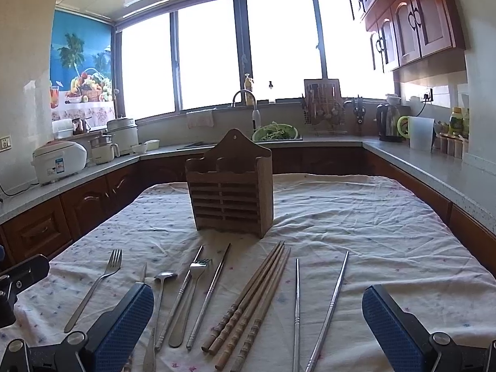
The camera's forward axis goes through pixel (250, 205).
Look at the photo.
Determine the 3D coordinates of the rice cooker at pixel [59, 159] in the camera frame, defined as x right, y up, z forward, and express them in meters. (-1.094, 0.293, 1.060)
